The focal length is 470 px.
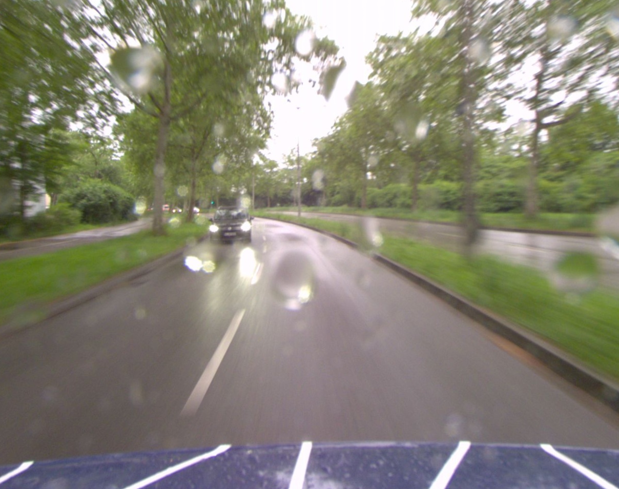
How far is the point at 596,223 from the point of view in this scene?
18987 mm

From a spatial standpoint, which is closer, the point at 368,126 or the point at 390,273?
the point at 390,273

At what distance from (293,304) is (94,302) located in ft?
12.7

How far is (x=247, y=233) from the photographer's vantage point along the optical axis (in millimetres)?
20109

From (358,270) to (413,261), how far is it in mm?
1505

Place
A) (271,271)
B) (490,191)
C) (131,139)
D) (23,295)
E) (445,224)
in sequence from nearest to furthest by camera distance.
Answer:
(23,295) < (271,271) < (445,224) < (131,139) < (490,191)

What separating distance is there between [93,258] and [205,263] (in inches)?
130

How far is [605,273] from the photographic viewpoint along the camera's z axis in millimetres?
10010

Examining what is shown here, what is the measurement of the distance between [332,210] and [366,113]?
27.1m

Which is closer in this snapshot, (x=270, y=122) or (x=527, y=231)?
(x=527, y=231)

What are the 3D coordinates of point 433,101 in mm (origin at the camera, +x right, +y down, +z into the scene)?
(7918, -9179, 29247)

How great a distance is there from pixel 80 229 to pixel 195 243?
12.8 meters

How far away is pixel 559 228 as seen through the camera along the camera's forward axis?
19.5 m

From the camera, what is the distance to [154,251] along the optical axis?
1508cm

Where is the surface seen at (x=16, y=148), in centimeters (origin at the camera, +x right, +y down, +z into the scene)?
(-1553, -511, 2431)

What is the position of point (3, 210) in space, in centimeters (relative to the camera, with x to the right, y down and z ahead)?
(-1384, -159, 2098)

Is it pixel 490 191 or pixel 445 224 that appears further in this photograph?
pixel 490 191

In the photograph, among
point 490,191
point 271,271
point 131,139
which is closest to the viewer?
point 271,271

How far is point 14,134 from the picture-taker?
21458mm

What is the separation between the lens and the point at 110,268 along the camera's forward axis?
36.5 ft

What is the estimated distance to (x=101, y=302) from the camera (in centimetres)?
911

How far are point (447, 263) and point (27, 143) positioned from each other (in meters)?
23.2

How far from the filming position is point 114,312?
7.98 metres
